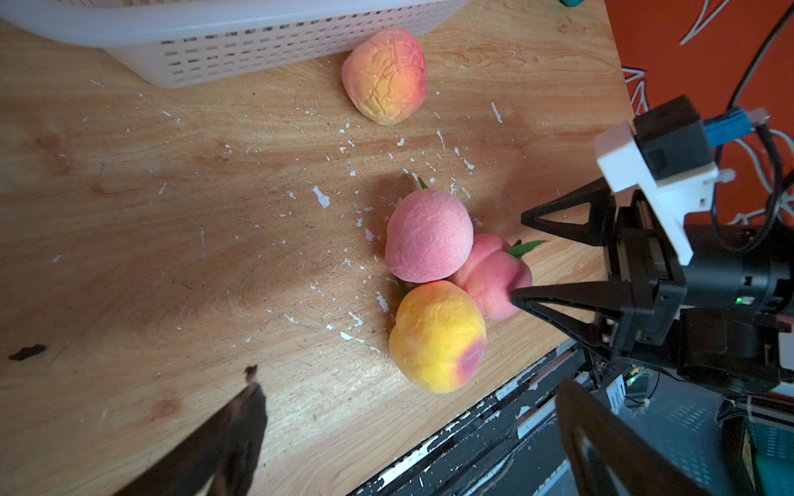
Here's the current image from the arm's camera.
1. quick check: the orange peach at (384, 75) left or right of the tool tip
left
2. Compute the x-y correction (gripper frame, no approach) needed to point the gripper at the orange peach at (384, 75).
0.013 metres to the left, 0.098 metres up
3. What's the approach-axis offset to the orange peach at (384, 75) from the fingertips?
around 0.189 metres
